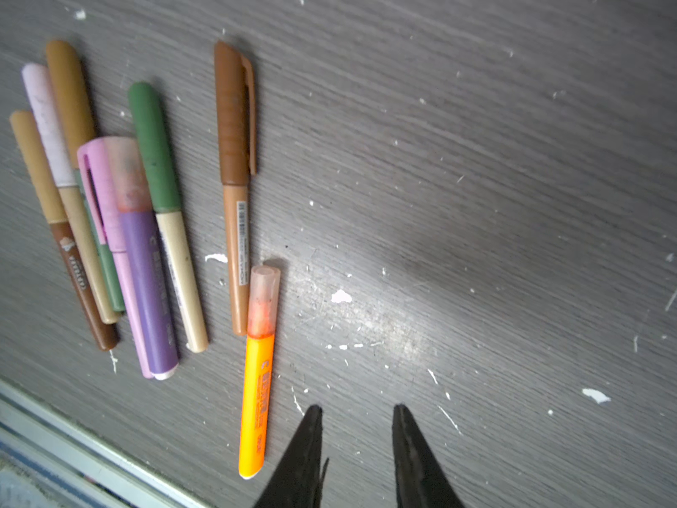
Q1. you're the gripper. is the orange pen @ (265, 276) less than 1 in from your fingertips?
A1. no

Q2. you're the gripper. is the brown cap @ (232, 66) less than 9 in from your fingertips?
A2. yes

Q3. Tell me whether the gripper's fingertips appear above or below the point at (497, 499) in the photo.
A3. above

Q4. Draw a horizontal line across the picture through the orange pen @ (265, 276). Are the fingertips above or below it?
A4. below

